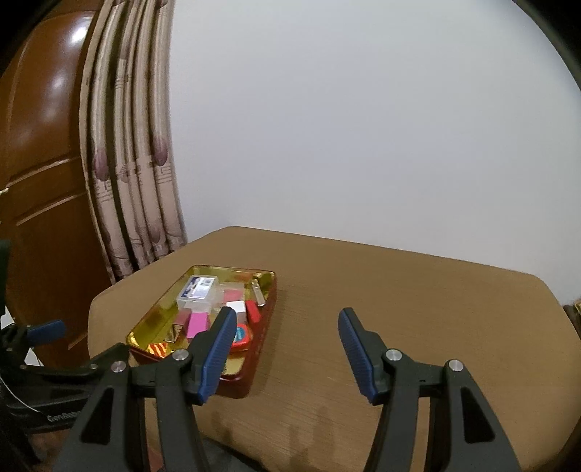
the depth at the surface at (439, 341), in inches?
It's roughly 10.5 inches from the lens.
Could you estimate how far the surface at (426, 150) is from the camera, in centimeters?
Close to 47.9 centimeters.
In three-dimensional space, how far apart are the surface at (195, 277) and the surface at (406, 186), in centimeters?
Around 58.6 centimeters, point to point.
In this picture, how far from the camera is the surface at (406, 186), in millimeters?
The camera is 551 millimeters from the surface at (406, 186).
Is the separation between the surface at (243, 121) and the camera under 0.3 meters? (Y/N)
N.
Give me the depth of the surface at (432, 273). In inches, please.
17.5 inches from the camera.
